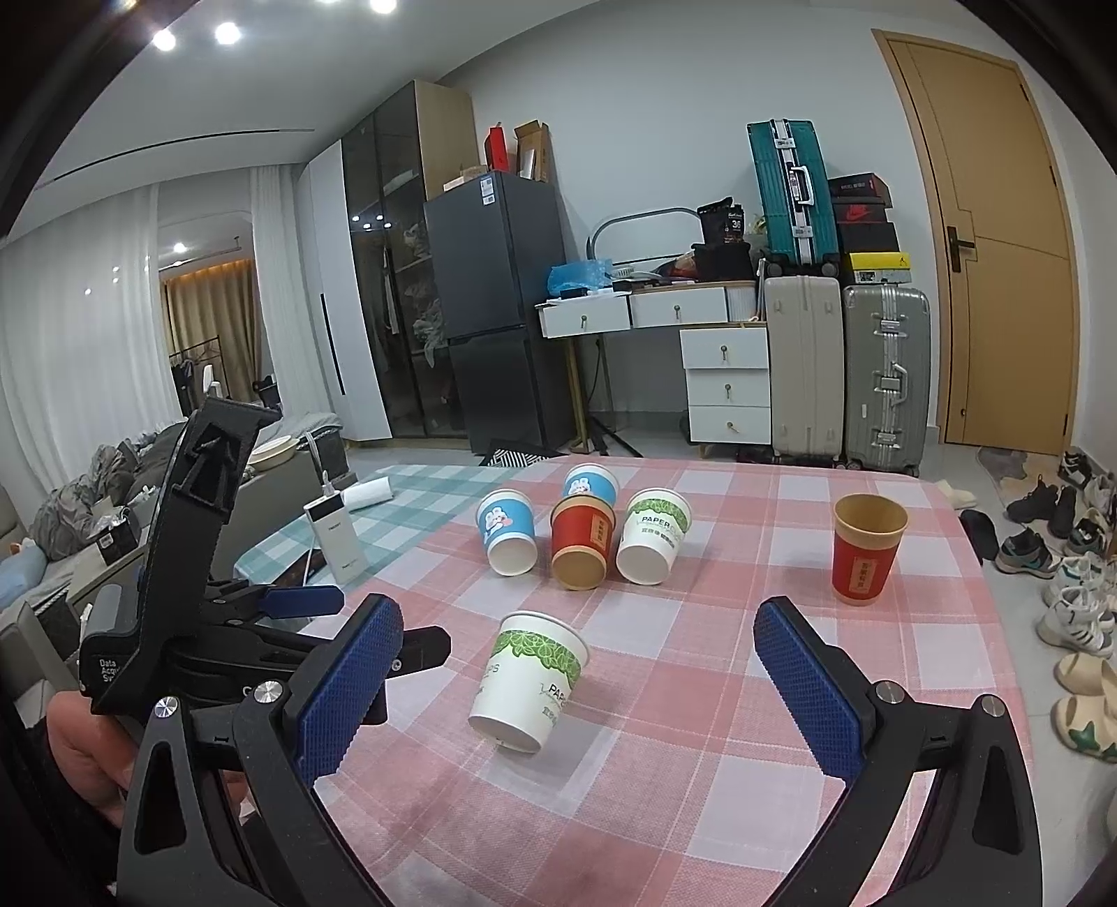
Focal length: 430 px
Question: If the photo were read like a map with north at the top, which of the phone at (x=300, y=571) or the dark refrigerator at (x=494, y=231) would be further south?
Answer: The phone.

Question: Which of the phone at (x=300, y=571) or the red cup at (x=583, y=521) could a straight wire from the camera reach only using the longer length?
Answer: The phone.

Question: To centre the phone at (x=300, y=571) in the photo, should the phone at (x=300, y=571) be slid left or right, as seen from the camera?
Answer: Right.

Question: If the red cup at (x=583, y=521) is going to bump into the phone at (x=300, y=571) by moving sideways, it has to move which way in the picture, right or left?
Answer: Left.

